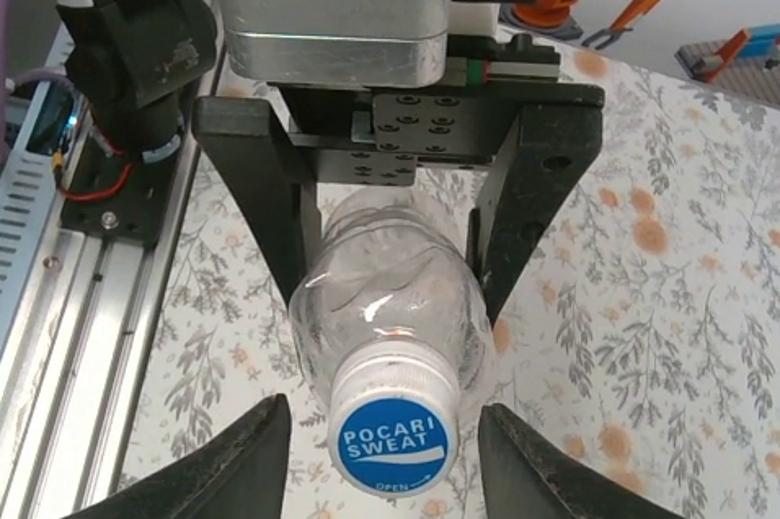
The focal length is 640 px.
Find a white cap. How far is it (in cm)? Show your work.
Pixel: (395, 389)
Edge pixels: (394, 340), (394, 496)
Size in the image = 496 - 340 = 156 px
Real size ≈ 3.6 cm
Distance = focal length * real size / size in the image = 640 * 3.6 / 156 = 14.8 cm
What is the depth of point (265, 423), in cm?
12.6
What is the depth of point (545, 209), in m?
0.192
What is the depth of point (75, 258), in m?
0.470
